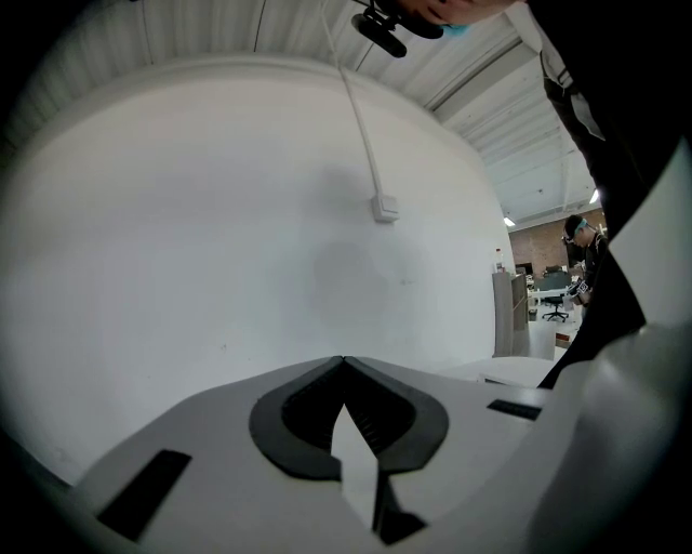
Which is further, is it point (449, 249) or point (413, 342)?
point (449, 249)

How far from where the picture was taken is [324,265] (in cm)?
44.4

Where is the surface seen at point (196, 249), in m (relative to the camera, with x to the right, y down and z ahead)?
(-0.362, -0.065, 0.315)

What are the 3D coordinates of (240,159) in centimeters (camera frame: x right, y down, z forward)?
(-30.6, -34.2, 37.1)

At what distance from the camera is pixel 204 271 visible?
1.053 feet

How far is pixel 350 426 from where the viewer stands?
12.74 inches

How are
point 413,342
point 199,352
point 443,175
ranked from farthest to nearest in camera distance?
point 443,175, point 413,342, point 199,352

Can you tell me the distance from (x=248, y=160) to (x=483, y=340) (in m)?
1.432

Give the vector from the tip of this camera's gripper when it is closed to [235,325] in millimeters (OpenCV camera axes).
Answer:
(-269, 64, 228)

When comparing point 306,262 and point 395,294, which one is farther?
point 395,294

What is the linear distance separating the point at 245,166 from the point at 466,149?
2.010 m

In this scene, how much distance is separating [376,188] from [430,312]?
52.0 cm

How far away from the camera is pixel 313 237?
438 millimetres

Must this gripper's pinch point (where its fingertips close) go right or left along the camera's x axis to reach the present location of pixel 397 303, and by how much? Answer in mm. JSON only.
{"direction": "right", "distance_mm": 169}

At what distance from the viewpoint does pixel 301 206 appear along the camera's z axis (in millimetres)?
433

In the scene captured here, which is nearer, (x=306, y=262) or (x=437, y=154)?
(x=306, y=262)

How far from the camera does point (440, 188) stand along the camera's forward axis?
759 mm

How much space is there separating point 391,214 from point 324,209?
0.218 meters

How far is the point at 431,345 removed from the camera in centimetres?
58.6

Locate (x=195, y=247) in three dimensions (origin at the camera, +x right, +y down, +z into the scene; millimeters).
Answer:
(-366, -70, 314)

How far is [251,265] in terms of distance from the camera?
1.207 ft

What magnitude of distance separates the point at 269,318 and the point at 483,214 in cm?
156.2

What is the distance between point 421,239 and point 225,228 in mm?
668

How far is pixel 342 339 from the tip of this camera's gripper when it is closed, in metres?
0.355

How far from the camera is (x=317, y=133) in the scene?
48.4 centimetres

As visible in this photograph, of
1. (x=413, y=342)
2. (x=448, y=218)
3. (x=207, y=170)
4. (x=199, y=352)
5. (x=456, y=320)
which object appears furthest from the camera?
(x=448, y=218)

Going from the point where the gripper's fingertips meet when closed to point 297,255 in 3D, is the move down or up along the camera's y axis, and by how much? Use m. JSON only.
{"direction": "up", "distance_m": 0.106}
